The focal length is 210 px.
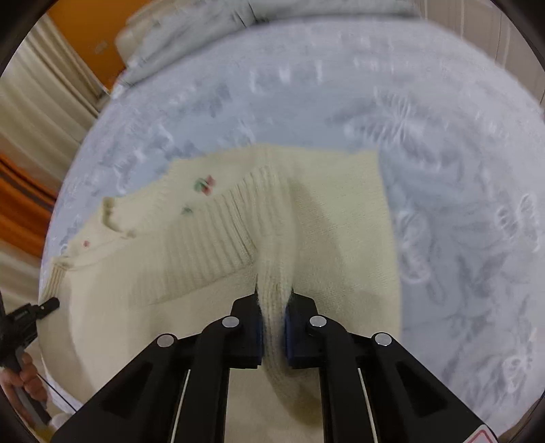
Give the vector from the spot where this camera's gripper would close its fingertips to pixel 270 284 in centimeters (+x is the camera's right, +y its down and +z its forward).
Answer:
(-0.3, -0.7, -1.8)

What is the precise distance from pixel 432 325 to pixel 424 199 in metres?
0.105

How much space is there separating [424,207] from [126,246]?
0.976ft

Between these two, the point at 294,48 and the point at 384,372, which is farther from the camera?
the point at 294,48

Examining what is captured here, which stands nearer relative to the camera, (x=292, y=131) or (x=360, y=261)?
(x=360, y=261)

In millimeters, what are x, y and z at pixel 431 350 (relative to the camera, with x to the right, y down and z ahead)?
(116, 90, 103)

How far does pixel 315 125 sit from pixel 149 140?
0.974ft

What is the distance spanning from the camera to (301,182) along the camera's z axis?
0.161 meters

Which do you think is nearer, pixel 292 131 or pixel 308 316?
pixel 308 316

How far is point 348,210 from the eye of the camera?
145 millimetres

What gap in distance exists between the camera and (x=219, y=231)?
15.8 centimetres

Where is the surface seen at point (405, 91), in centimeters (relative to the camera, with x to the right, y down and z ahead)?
(18.2, -19.0, 20.3)

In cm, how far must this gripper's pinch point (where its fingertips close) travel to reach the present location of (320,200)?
7.0

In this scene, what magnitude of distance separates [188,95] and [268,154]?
313mm

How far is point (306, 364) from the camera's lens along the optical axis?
6.6 cm

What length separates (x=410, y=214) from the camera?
14.8cm

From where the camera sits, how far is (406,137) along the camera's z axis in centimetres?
17.5

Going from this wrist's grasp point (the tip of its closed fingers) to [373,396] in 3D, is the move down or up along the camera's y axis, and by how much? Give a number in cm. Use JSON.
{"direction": "down", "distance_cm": 2.2}

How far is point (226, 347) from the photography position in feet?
0.219

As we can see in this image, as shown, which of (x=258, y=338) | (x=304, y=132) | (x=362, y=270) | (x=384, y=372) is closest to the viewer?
(x=384, y=372)

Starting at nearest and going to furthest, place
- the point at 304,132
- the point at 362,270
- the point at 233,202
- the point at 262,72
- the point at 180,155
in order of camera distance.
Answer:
the point at 362,270, the point at 233,202, the point at 304,132, the point at 180,155, the point at 262,72

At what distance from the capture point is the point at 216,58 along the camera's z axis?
42.5 cm

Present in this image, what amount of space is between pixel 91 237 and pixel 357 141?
0.377m

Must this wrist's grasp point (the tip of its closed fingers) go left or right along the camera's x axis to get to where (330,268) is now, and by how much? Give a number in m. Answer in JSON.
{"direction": "right", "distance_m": 0.035}

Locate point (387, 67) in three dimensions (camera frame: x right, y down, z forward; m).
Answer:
(0.189, -0.270, 0.236)

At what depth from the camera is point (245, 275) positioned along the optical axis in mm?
143

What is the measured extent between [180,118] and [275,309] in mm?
358
